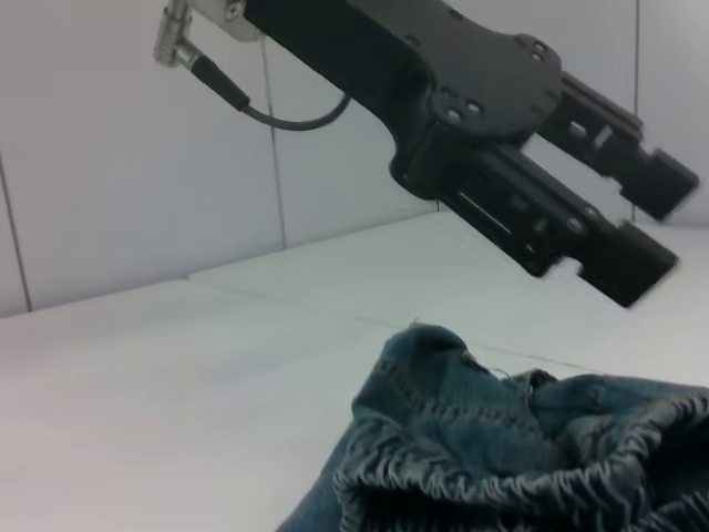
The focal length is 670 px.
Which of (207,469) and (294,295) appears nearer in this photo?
(207,469)

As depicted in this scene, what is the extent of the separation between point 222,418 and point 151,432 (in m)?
0.045

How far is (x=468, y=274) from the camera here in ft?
2.658

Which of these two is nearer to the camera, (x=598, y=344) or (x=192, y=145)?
(x=598, y=344)

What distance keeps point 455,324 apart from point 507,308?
67 mm

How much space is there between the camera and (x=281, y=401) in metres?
0.468

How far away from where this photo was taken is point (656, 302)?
642 mm

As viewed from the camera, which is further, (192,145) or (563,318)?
(192,145)

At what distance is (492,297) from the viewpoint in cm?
70.1

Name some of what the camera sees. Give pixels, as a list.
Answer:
- denim (521, 443)

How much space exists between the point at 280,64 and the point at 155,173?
0.234 m

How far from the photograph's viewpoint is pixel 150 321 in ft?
2.304

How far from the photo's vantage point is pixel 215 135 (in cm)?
89.7

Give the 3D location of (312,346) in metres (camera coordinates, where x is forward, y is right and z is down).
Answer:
(0.587, -0.043, 0.069)

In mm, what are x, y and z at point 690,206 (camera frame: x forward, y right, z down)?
(957, 464, -86)

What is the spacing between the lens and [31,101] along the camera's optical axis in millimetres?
743

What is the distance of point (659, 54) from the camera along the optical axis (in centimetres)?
94.9

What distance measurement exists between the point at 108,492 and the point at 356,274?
1.667 feet
